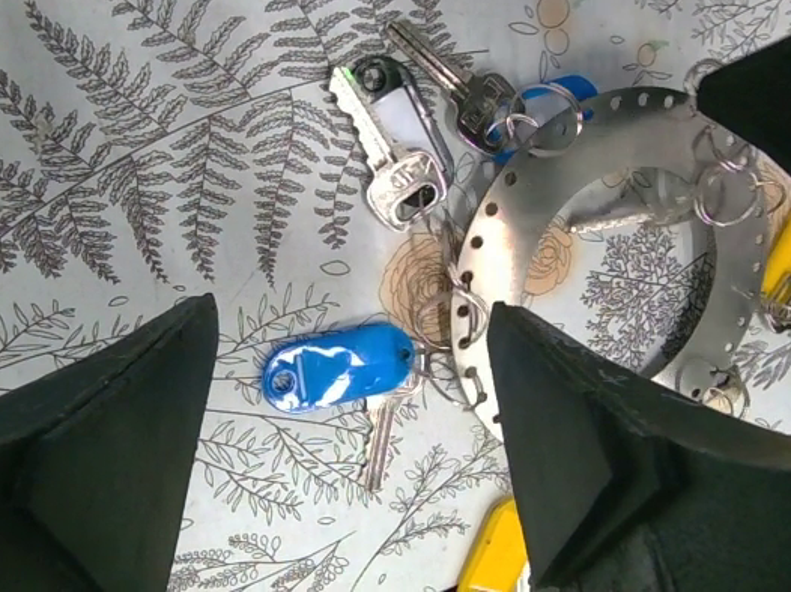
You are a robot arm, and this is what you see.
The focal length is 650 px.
**If you crop this photo from the top edge downward, is the blue tag at <337, 368> the last of the two to be cut away, compared with the keys at <390, 158>?**
yes

**A curtain is raised over the photo from its bottom edge. Which of the keys at <390, 158> or the blue tag at <337, 368> gets covered first?**
the blue tag

